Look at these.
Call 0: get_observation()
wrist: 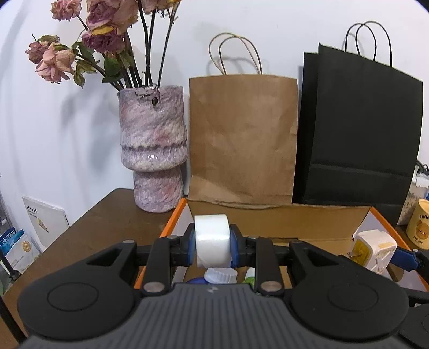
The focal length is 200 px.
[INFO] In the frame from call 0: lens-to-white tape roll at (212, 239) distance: 12 centimetres
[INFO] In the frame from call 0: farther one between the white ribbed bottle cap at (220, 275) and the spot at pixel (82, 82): The spot at pixel (82, 82)
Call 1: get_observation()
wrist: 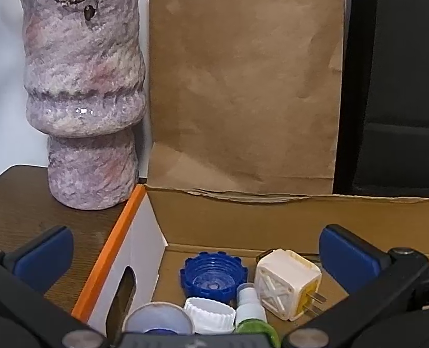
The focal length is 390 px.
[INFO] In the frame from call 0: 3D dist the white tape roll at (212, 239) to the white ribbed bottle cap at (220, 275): 12 centimetres
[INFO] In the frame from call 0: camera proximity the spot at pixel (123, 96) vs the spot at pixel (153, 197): The spot at pixel (123, 96)
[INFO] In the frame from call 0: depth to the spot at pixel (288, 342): 3 centimetres
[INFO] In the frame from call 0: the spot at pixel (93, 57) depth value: 29 centimetres
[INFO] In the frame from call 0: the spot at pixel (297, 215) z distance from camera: 29 centimetres
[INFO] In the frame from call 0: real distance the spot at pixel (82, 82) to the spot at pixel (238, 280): 40 centimetres
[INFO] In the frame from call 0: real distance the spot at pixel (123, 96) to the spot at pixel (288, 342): 36 centimetres
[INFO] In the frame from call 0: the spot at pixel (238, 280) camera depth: 24 centimetres
